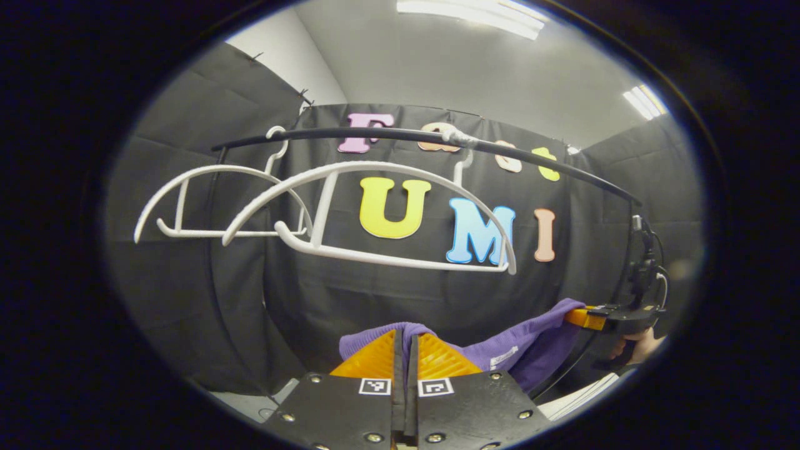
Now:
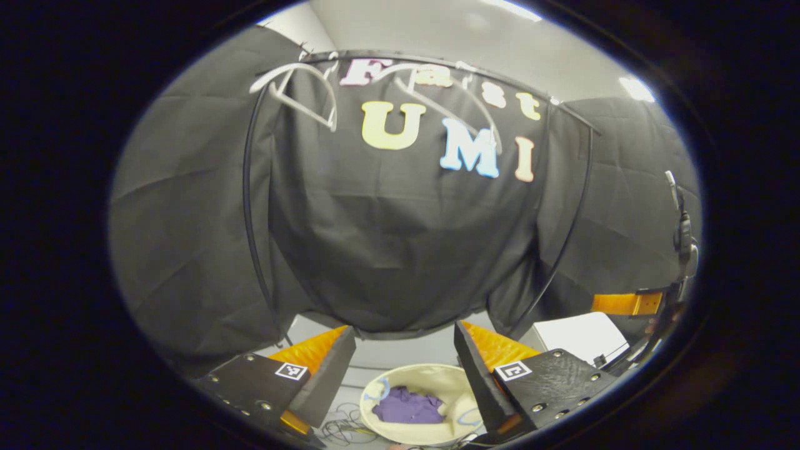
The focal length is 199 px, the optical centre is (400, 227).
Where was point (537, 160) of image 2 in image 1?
[558, 233]
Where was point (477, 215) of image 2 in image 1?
[490, 309]
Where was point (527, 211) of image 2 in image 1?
[546, 291]
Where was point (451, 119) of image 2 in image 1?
[460, 199]
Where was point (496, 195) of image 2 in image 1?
[512, 284]
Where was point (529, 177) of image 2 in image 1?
[549, 257]
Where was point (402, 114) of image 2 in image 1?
[405, 192]
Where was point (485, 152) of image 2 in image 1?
[500, 237]
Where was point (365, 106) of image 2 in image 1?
[364, 182]
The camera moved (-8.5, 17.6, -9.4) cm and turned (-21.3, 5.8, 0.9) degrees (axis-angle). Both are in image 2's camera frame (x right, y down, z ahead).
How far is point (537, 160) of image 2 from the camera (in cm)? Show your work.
Match in image 1: (558, 233)
Lens distortion: too large to triangulate
Depth ≈ 100.1 cm
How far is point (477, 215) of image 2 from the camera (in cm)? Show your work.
Match in image 1: (490, 309)
Lens distortion: too large to triangulate
Depth ≈ 101.6 cm
